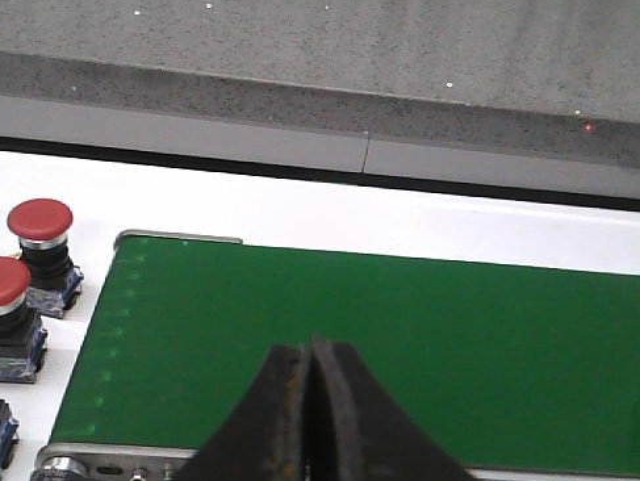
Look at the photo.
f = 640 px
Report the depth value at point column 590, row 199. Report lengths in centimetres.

62.7 cm

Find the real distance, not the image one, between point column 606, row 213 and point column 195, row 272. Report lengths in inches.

16.5 in

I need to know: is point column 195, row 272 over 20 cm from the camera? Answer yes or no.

Yes

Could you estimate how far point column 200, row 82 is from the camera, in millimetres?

541 mm

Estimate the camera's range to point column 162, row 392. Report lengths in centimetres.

32.0 cm

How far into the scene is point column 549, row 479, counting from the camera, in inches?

12.4 in

